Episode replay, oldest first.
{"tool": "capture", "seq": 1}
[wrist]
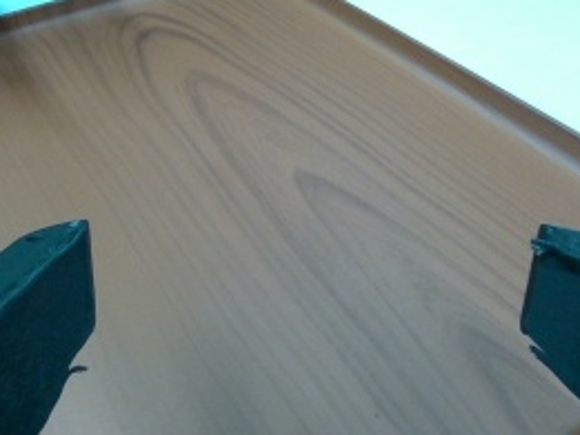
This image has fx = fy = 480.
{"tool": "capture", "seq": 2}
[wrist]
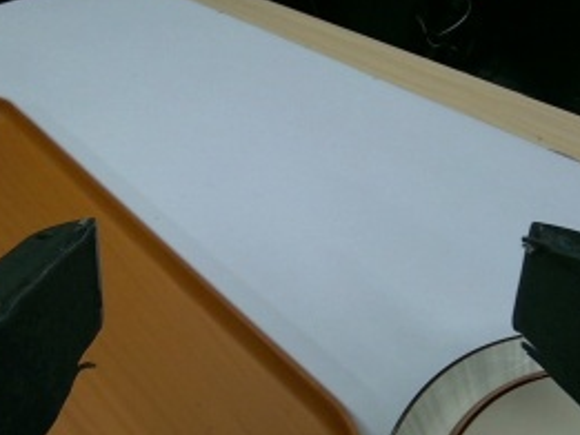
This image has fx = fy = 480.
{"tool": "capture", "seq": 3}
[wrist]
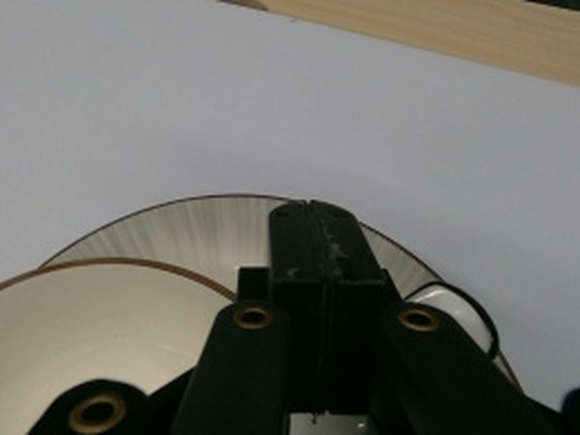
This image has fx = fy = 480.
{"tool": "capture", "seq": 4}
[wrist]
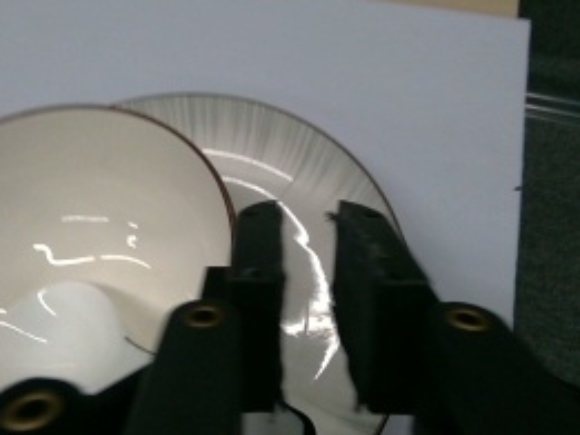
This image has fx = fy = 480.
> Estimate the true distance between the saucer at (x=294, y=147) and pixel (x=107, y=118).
approx. 3.3 inches
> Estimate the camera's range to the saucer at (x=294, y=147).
approx. 8.2 inches
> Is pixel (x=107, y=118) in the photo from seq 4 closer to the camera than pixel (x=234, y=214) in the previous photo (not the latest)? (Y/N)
Y
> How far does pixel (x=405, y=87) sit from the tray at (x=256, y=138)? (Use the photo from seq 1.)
approx. 3.7 inches
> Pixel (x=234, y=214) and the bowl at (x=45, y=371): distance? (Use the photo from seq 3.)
approx. 3.2 inches
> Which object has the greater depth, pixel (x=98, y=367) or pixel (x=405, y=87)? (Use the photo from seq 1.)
pixel (x=405, y=87)
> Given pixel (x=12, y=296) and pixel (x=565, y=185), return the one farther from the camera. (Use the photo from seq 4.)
pixel (x=565, y=185)
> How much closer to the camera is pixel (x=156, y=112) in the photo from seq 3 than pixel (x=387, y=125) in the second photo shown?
4.2 inches
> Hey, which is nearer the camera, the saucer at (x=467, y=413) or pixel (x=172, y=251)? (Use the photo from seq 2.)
the saucer at (x=467, y=413)
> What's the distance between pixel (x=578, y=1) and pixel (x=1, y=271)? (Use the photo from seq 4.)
approx. 67.2 inches
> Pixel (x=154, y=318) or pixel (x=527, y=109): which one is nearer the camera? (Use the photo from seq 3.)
pixel (x=154, y=318)
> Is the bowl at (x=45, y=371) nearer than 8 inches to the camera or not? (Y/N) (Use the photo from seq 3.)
Y
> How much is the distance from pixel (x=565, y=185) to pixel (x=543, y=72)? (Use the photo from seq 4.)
approx. 14.6 inches
